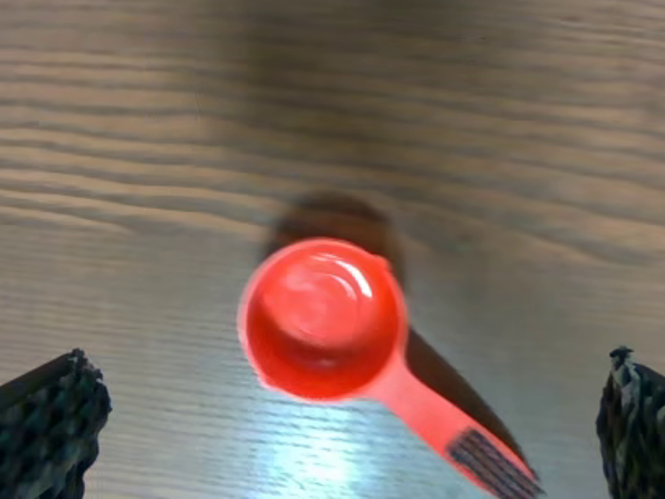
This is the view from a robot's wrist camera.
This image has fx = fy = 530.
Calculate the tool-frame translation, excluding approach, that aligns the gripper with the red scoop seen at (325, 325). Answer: left: 13 mm; down: 75 mm
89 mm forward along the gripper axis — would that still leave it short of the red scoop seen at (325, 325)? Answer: yes
